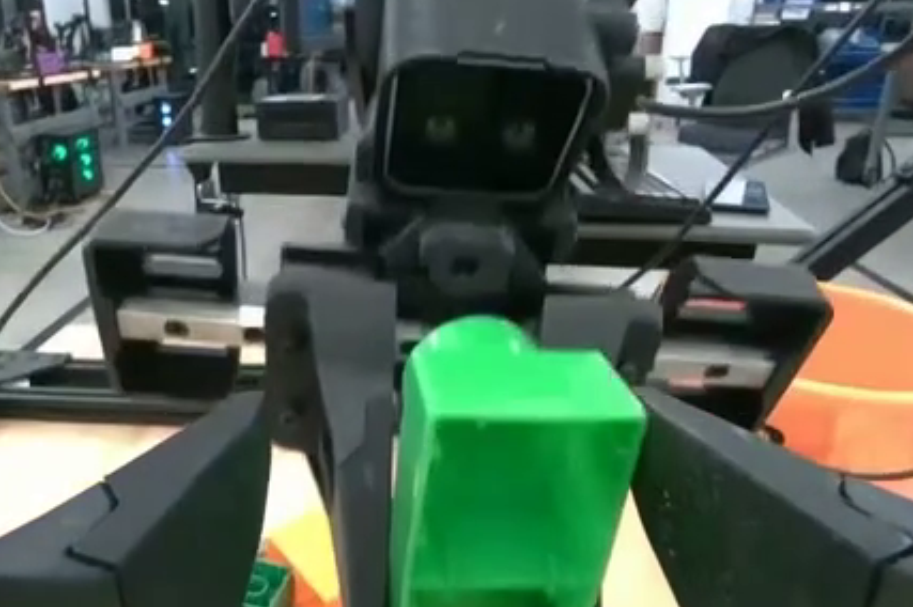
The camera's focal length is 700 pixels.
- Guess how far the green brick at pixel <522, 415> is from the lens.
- About 87 mm.
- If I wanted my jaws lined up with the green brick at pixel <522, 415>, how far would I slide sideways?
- 8 mm to the right.
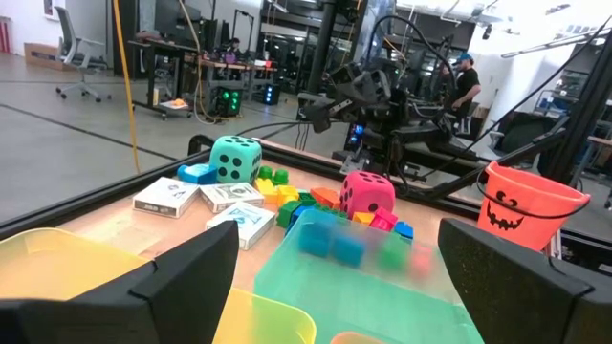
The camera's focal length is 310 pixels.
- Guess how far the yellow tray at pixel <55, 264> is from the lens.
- About 278 mm.
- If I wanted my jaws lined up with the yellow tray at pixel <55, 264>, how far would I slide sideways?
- 240 mm to the left.
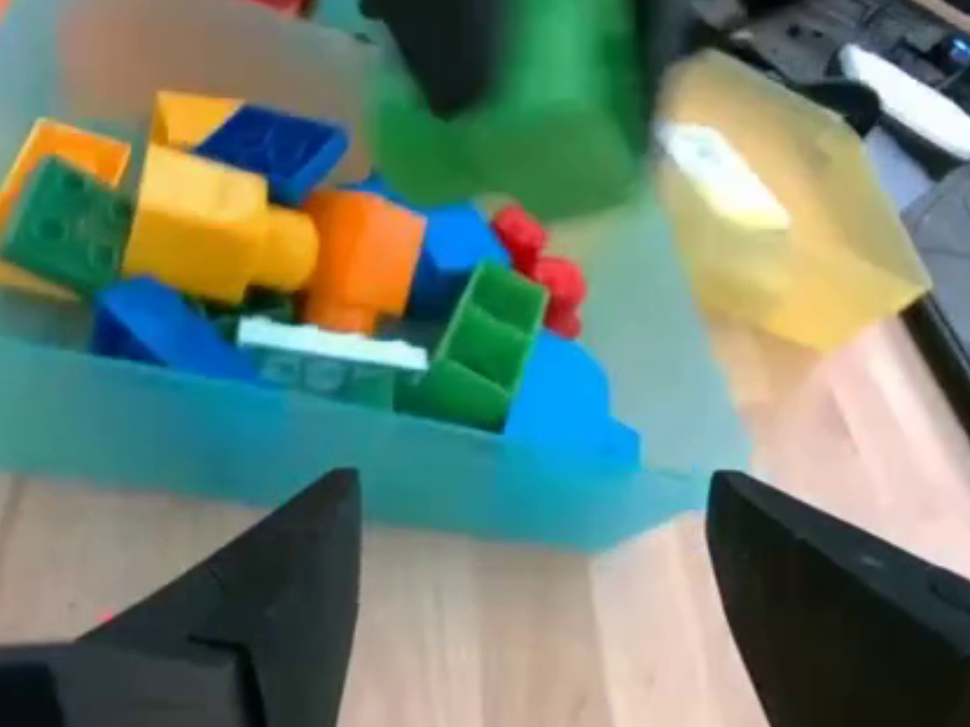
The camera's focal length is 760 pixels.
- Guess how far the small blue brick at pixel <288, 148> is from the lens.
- About 260 mm.
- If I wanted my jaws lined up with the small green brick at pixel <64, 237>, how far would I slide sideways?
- 130 mm to the left.
